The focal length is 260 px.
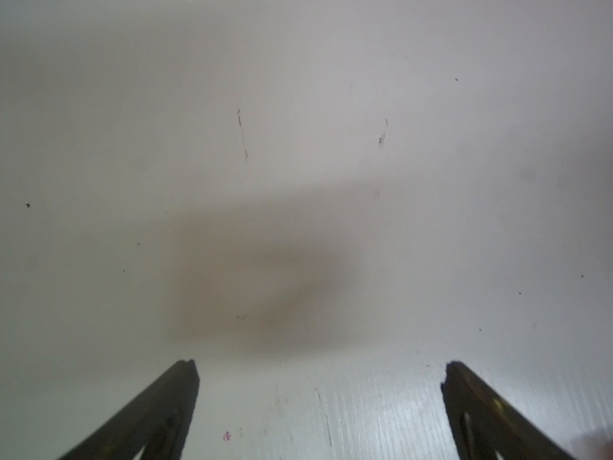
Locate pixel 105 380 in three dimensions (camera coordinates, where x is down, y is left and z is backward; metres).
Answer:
(0.080, 0.114, -0.153)

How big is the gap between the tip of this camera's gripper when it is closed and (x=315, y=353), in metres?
0.061

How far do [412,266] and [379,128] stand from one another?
3.51 inches

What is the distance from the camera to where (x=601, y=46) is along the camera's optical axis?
0.588 feet

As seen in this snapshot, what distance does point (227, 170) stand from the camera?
17.0 cm

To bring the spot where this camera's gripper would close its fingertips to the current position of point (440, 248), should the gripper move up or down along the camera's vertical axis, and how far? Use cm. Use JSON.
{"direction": "up", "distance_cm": 3.9}

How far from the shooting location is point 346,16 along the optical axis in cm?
18.6

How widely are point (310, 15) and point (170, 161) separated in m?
0.140

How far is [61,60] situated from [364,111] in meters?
0.209

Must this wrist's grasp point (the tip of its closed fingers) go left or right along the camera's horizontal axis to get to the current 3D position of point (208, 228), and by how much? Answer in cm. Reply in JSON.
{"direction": "left", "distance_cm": 6.6}

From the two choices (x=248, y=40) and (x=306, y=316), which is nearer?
(x=306, y=316)

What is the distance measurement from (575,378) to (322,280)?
0.536ft

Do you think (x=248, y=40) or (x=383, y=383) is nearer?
(x=383, y=383)

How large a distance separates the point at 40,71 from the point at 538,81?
1.138 feet

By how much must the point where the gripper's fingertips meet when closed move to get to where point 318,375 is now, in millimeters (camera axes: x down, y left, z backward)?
(30, -3, -56)

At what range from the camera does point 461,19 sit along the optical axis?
184 millimetres

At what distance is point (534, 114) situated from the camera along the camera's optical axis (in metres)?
0.172

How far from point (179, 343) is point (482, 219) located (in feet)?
0.663

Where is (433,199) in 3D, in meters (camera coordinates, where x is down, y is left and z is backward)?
(-0.019, -0.084, -0.165)

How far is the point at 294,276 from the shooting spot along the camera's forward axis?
0.160 m

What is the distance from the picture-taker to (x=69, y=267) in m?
0.163

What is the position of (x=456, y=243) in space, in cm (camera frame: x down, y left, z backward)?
(0.8, -9.7, -16.0)

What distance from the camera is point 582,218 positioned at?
6.34 inches

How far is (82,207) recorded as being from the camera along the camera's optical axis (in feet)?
0.553

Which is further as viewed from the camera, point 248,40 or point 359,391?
point 248,40
